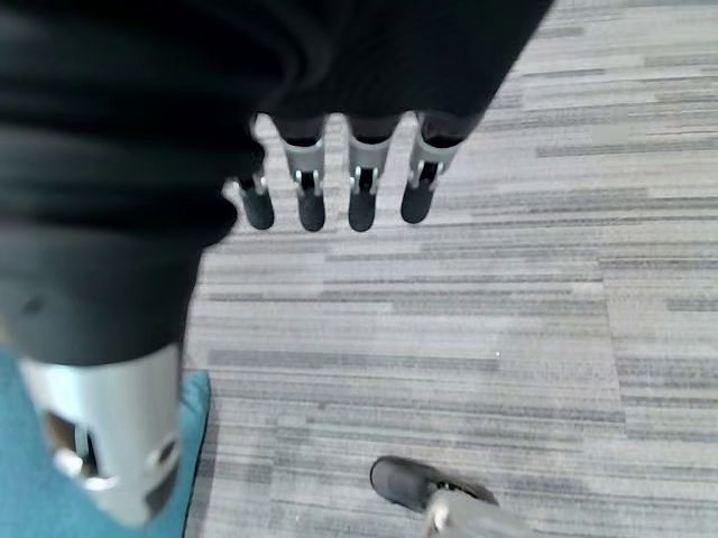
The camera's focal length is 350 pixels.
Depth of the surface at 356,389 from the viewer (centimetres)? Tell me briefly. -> 56.0 cm, roughly.
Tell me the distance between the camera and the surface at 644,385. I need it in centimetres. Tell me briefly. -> Maybe 48.6 cm.
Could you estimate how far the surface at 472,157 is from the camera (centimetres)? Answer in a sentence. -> The camera is 64.4 cm from the surface at 472,157.
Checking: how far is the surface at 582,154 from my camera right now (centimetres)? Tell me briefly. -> Depth: 60.5 cm.
